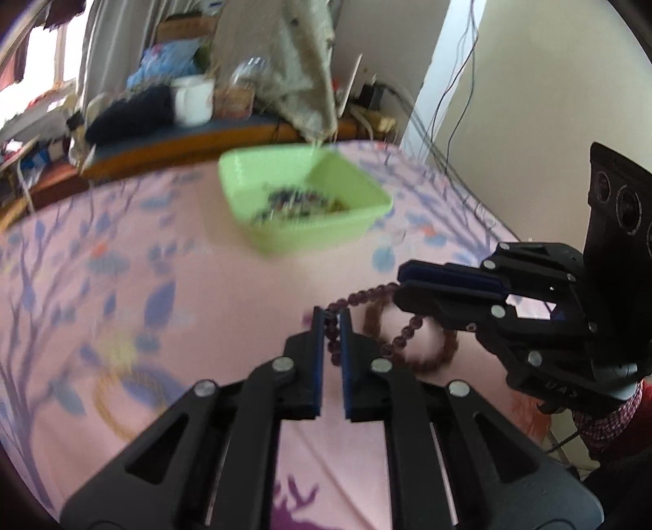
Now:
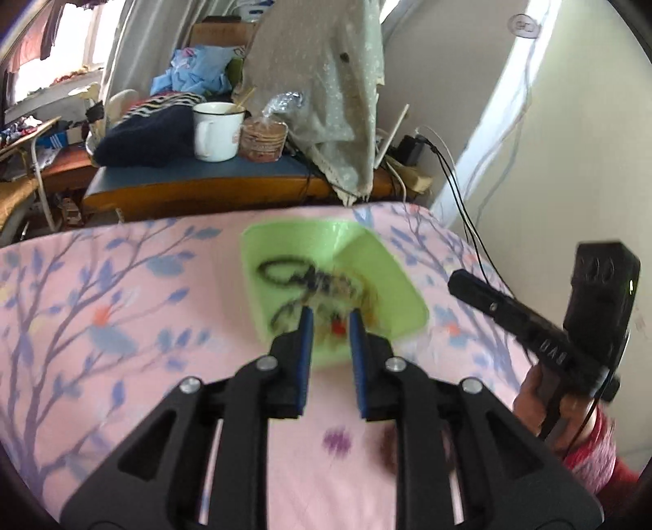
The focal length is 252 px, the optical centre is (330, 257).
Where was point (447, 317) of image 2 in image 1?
[420, 223]
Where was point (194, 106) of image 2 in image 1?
[170, 84]
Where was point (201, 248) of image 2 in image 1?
[185, 186]
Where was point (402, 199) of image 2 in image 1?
[369, 138]
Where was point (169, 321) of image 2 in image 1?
[158, 239]
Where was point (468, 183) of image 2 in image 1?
[433, 119]
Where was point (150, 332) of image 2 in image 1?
[141, 250]
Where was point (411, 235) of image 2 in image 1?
[380, 165]
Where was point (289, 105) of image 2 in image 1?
[253, 69]
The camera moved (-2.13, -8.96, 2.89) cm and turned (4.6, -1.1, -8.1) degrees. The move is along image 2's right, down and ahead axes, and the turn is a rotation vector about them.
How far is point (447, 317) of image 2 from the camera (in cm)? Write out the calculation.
Same point in image 1: (420, 223)
Lens distortion: too large to triangulate
Depth by eye ≈ 32.1 cm
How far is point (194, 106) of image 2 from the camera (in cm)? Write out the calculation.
Same point in image 1: (170, 84)
Lens distortion: too large to triangulate
Depth by eye ≈ 31.1 cm
